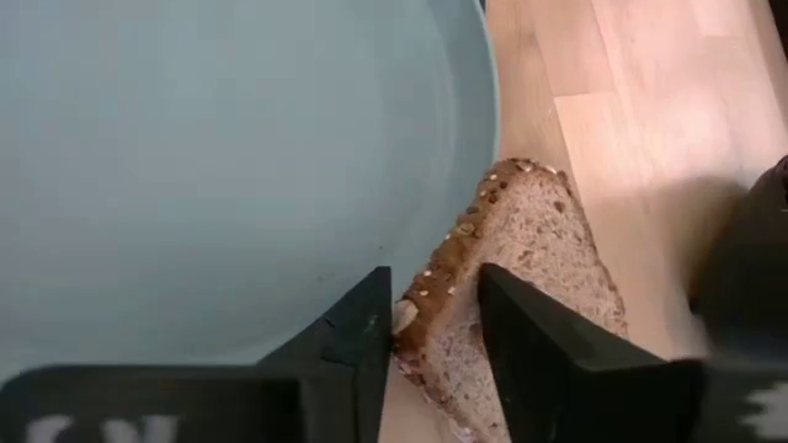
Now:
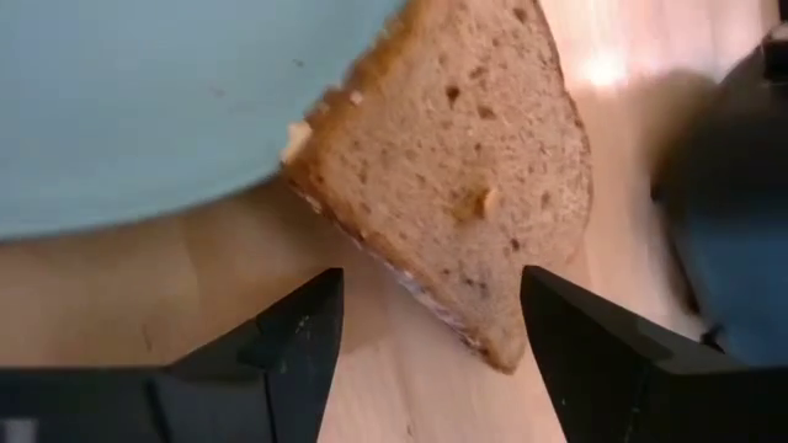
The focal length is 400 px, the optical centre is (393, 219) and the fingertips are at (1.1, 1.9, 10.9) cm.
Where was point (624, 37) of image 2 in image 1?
[645, 159]
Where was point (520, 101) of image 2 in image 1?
[558, 273]
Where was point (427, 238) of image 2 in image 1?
[481, 395]
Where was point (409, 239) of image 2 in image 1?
[470, 398]
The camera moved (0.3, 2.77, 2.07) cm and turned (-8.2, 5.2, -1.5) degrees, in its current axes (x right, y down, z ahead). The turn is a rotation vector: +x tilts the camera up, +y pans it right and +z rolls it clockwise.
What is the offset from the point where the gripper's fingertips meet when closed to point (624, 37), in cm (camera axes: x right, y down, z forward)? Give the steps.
Match in image 1: (645, 159)
Lens distortion: small
Without the rotation = (645, 159) rotated by (8.2, -5.2, 1.5) degrees = (606, 110)
Parallax in y = 110 - 37 = 73 px
Pixels from centre = 110 - 219 = -109 px
Depth = (focal length × move down - pixels from centre × move ahead) / parallax = (400 × 2.77 - (-109) × 2.07) / 73 = (1108 - (-225.63)) / 73 = 1333.63 / 73 = 18.3 cm
Right of the camera ≈ 10.7 cm
Down from the camera ≈ -8.5 cm
Offset = (right, down, depth) - fingertips = (10.7, -8.5, 18.3) - (1.1, 1.9, 10.9) = (9.6, -10.4, 7.4) cm
If I closed now, would that point be between the fingertips? no
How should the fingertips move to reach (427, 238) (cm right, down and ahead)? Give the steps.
Match in image 1: (481, 395)
Lens distortion: small
Without the rotation = (481, 395) rotated by (8.2, -5.2, 1.5) degrees = (437, 330)
Parallax in y = 330 - 238 = 92 px
Pixels from centre = 330 - 219 = 111 px
Depth = (focal length × move down - pixels from centre × move ahead) / parallax = (400 × 2.77 - 111 × 2.07) / 92 = (1108 - 229.77) / 92 = 878.23 / 92 = 9.5 cm
Right of the camera = (x - centre x) × depth / focal length = (427 - 393) × 9.5 / 400 = 0.8 cm
Down from the camera = (y - centre y) × depth / focal length = (238 - 219) × 9.5 / 400 = 0.5 cm
Offset = (right, down, depth) - fingertips = (0.8, 0.5, 9.5) - (1.1, 1.9, 10.9) = (-0.3, -1.4, -1.4) cm
If I closed now, would that point be between the fingertips? maybe
